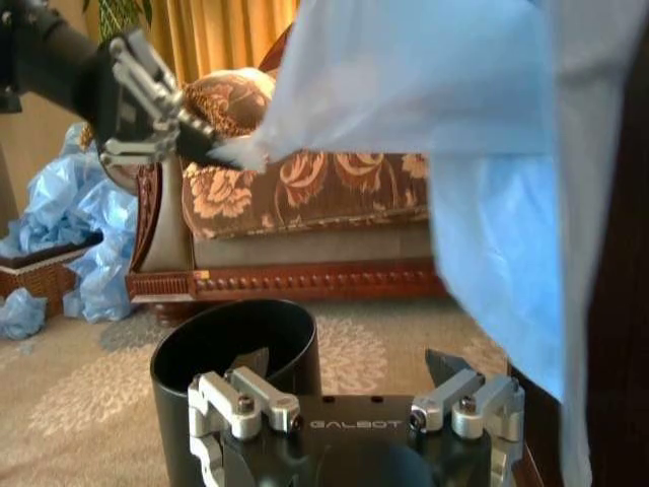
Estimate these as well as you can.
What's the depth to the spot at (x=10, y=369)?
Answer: The z-distance from the camera to the spot at (x=10, y=369) is 102.1 centimetres.
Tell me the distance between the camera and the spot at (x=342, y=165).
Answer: The photo places the spot at (x=342, y=165) at a depth of 87.2 centimetres.
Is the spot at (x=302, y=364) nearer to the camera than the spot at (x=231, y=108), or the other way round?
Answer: Between the spot at (x=231, y=108) and the spot at (x=302, y=364), the lens is nearest to the spot at (x=302, y=364).
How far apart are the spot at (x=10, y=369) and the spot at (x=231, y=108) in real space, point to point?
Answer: The spot at (x=10, y=369) and the spot at (x=231, y=108) are 92.2 centimetres apart.
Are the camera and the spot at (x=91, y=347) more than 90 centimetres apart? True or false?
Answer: true
